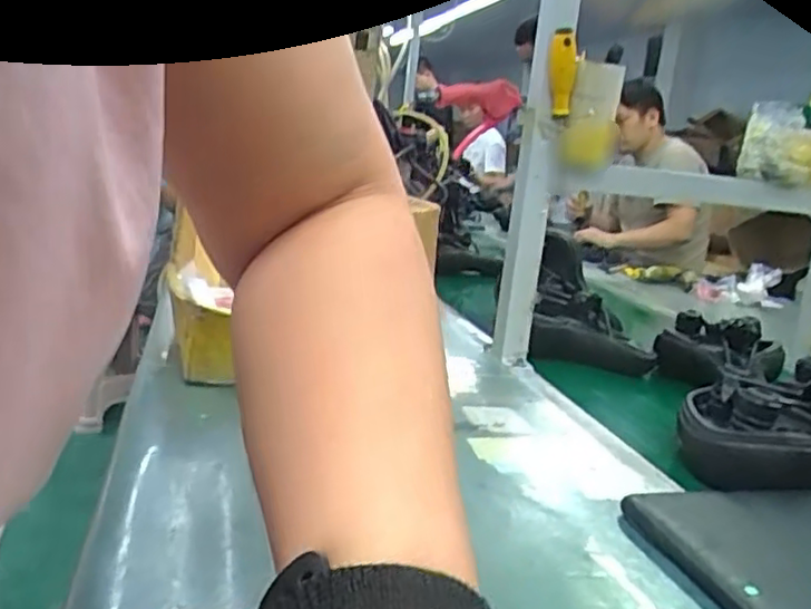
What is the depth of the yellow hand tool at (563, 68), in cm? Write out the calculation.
Edges: (563, 28), (563, 118)
Physical size across the line of sight ≈ 11.2 cm
Size in the image = 118 - 28 = 90 px
Focal length ≈ 760 px
Depth = focal length × physical size / size in the image = 760 × 11.2 / 90 = 94.6 cm
